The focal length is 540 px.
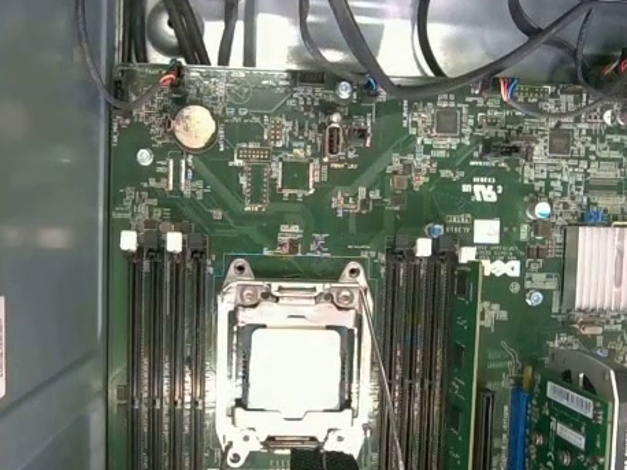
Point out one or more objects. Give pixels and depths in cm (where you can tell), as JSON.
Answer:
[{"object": "cpu", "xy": [293, 369], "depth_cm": 26.0}, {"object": "thin lever wire", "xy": [392, 414]}, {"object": "green motherboard", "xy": [403, 192], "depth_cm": 27.3}]

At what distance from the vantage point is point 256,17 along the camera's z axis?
0.923ft

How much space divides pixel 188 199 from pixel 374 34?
0.420ft

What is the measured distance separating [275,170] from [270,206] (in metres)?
0.018

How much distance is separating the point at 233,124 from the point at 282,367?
0.121m

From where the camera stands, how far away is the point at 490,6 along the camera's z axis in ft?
0.960

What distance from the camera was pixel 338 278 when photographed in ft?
0.885

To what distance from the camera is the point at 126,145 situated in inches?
10.25

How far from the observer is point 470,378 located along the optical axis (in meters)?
0.245

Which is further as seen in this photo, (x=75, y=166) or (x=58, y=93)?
(x=75, y=166)

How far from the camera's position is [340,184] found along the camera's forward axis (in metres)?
0.270

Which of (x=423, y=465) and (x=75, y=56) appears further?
(x=423, y=465)

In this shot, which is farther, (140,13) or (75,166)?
(140,13)

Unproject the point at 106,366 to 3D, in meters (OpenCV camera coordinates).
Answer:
(-0.103, 0.065, 0.261)

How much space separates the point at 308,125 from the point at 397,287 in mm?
91

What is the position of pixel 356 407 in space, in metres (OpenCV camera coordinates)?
(0.022, 0.087, 0.269)

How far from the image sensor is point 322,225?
0.884ft

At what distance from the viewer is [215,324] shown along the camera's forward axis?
263mm
